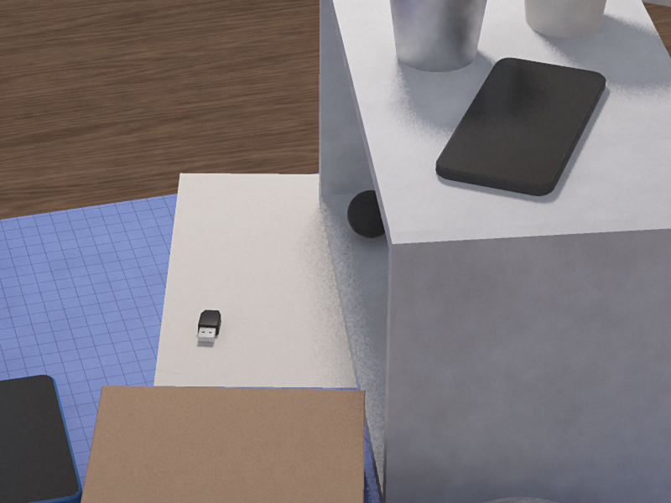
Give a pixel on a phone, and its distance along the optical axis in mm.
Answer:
(522, 127), 1385 mm

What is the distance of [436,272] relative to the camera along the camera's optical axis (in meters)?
1.298

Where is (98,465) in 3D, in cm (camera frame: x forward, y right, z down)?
(135.7, -15.1, 13.6)

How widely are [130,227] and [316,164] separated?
1752 mm

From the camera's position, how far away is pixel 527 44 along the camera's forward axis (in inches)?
58.97

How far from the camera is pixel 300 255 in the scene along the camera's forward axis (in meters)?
1.678

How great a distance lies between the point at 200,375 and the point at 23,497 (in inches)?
7.25

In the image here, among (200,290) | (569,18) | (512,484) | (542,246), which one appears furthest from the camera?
(200,290)

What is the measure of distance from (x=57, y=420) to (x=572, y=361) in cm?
37.4

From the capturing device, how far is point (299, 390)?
1.425 meters

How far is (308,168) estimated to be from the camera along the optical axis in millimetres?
3442

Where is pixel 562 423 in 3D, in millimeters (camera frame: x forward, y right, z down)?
(1375, 146, 111)

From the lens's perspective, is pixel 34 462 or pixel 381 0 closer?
pixel 34 462

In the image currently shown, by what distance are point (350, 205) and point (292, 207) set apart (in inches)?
3.43

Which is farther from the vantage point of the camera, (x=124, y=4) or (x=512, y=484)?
(x=124, y=4)

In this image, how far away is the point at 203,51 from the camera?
12.378 feet

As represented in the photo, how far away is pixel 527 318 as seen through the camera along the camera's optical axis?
4.348 ft

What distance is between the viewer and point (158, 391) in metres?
1.423
